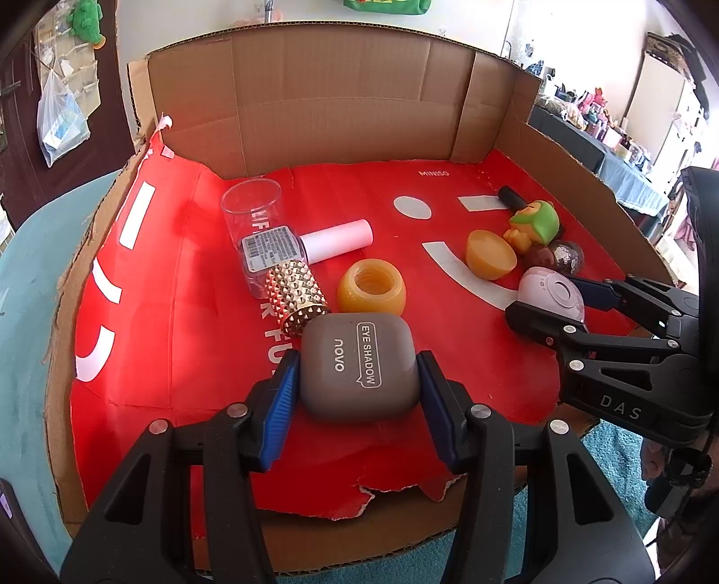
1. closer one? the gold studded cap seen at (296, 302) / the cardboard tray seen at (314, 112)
The gold studded cap
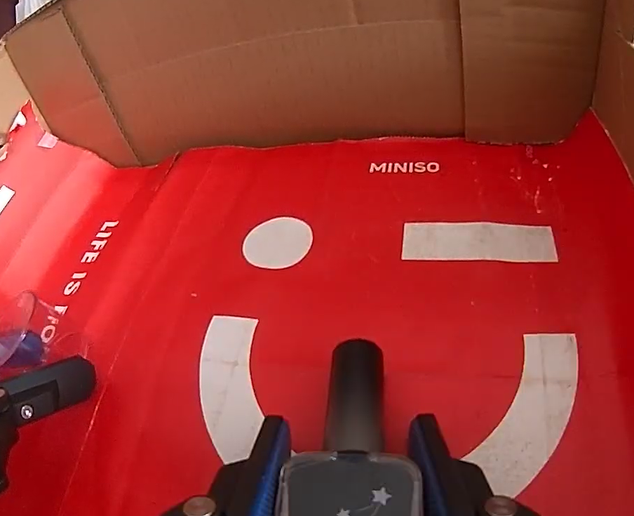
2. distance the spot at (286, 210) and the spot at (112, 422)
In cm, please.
12.4 cm
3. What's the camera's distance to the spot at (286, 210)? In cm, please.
20.8 cm
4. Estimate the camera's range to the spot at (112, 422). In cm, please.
14.5 cm
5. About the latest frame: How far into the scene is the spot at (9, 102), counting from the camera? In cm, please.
23.0 cm
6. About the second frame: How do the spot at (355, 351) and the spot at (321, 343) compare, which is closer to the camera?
The spot at (355, 351)
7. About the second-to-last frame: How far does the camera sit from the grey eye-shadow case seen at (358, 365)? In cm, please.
10.5 cm
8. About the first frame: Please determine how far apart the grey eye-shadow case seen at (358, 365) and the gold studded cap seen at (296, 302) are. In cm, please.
4.1 cm
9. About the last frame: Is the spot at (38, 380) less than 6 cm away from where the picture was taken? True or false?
False
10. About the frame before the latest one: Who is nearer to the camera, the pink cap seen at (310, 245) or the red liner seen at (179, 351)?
The red liner
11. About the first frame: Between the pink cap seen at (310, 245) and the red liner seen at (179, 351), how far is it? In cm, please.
8.8 cm
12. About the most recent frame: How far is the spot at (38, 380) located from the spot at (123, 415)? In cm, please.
3.7 cm
